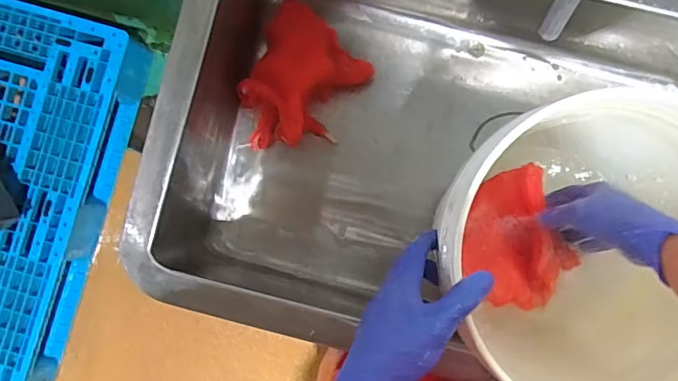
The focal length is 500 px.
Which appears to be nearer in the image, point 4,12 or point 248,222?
point 248,222

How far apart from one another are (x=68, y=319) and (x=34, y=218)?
32.0cm

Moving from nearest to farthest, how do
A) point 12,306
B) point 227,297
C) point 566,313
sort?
point 227,297 → point 566,313 → point 12,306

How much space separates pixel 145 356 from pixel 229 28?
1160 millimetres

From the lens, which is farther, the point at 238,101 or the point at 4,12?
the point at 4,12

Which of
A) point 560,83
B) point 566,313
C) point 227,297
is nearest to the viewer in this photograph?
point 227,297

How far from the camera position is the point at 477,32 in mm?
760

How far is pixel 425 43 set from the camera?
2.474ft

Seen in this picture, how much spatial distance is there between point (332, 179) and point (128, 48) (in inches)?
37.31

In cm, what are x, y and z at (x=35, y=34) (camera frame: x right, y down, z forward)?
(-82.9, -42.7, 141.6)

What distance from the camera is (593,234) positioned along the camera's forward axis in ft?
1.72

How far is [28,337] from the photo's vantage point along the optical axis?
1384mm

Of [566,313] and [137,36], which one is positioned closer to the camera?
[566,313]

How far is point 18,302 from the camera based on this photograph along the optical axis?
1.38 meters

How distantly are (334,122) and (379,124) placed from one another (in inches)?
2.71

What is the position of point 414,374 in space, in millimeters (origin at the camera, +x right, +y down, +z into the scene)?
(59, 142, 386)

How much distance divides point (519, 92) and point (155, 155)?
0.52 m

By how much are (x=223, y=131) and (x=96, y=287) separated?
951 millimetres

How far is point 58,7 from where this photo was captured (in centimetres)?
148.1

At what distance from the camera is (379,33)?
0.75m

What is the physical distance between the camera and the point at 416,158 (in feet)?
2.49

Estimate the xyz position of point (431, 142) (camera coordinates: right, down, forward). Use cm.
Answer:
(14.1, -7.4, 76.3)

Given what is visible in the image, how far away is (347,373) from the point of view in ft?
1.28
